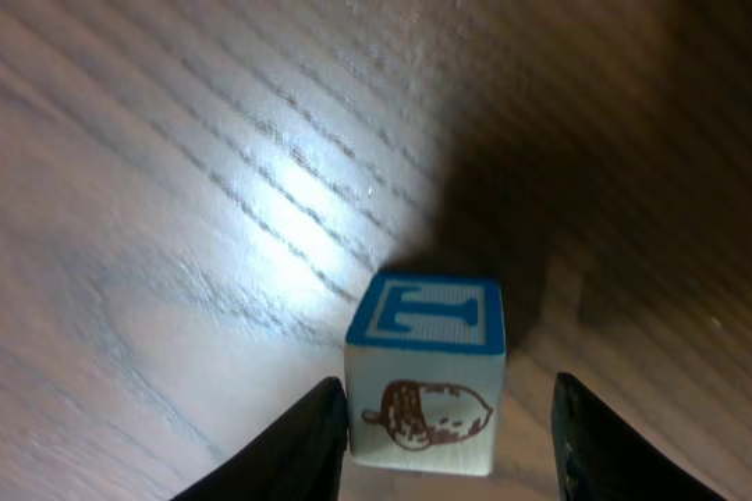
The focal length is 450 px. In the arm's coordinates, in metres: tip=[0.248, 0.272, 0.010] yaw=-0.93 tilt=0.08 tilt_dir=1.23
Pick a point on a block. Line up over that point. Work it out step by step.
Block: pixel (426, 334)
Where the gripper would land: (439, 414)
Error right in the image ≈ -0.003 m
Error up in the image ≈ 0.021 m
Image right, in the arm's axes = (cos(yaw), sin(yaw)) = (cos(-0.93), sin(-0.93)) = (0.598, -0.802)
Image up, in the arm's axes = (-sin(yaw), cos(yaw)) = (0.802, 0.598)
Move = error right × image right + error up × image up = -0.003 × (0.598, -0.802) + 0.021 × (0.802, 0.598) = (0.015, 0.015) m
New position = tip + move = (0.248, 0.272) + (0.015, 0.015) = (0.263, 0.287) m
Length of the move = √(0.015² + 0.015²) = 0.021 m
Lined up already (within 0.02 m)? 0.021 ≥ 0.02, so no
